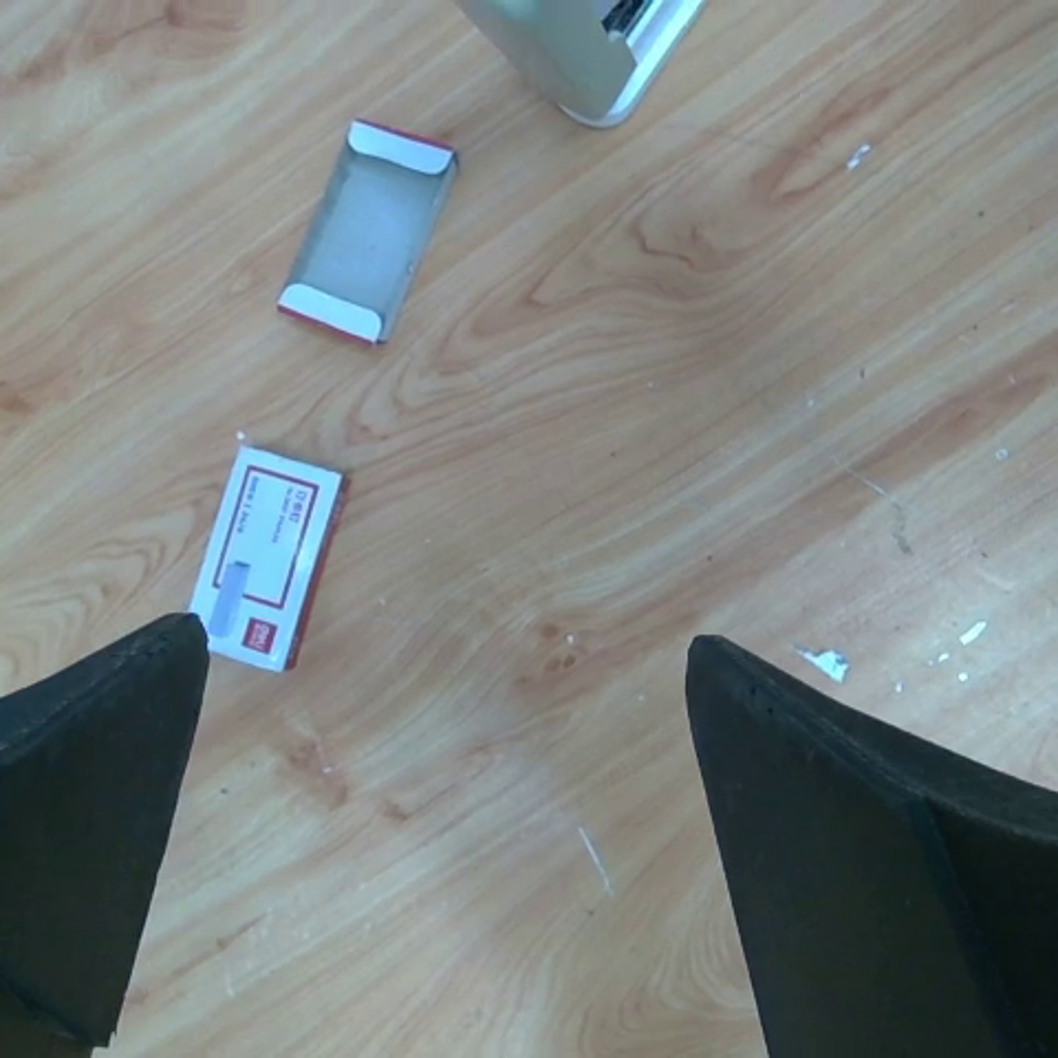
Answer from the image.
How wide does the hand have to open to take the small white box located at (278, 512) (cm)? 3.8 cm
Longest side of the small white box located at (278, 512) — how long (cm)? 6.8 cm
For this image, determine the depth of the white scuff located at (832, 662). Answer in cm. 26.1 cm
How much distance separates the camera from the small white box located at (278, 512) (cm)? 28.5 cm
